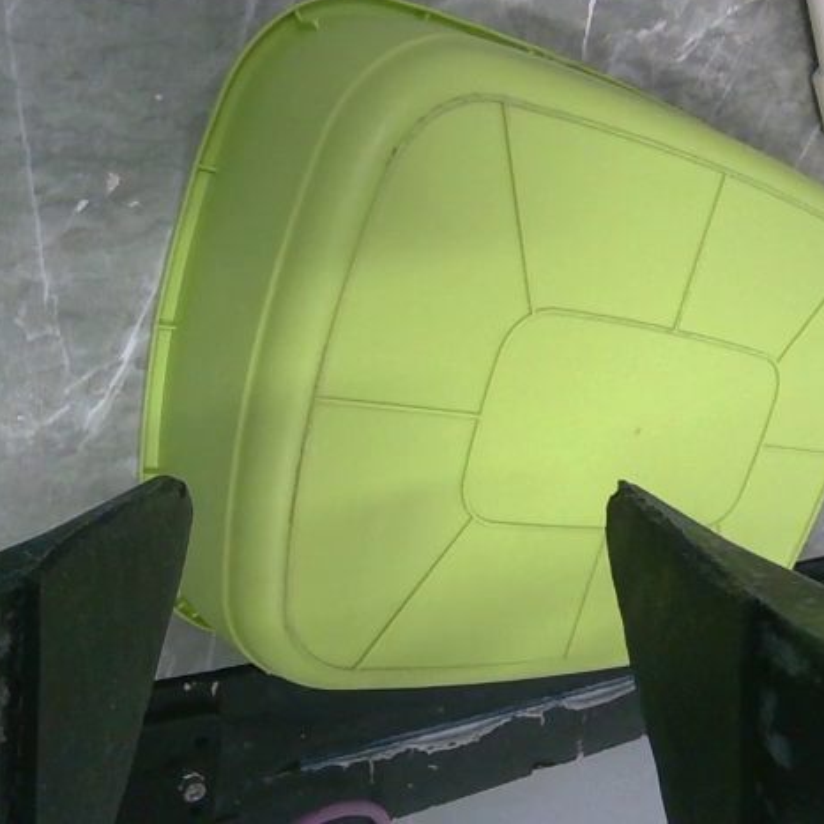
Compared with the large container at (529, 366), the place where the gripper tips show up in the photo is lower.
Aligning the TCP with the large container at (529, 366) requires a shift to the right.
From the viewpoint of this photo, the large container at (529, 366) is 0.28 m away.
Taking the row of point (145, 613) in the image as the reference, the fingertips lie above it.
